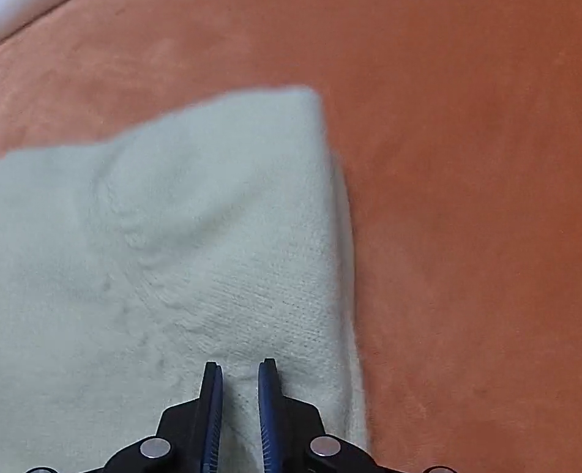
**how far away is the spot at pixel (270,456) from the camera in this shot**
It's 73 millimetres away.

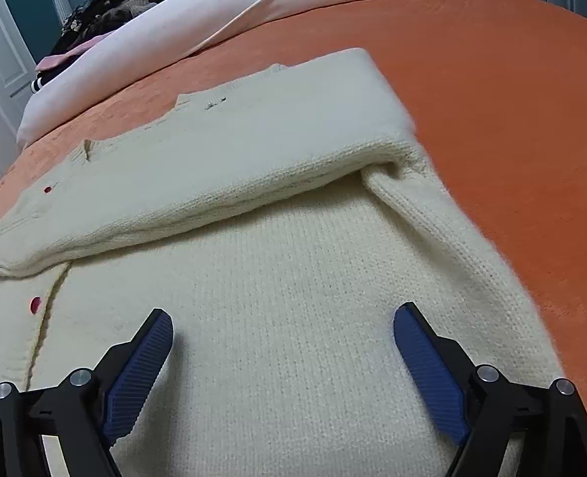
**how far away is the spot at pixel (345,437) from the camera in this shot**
It's 80 millimetres away.

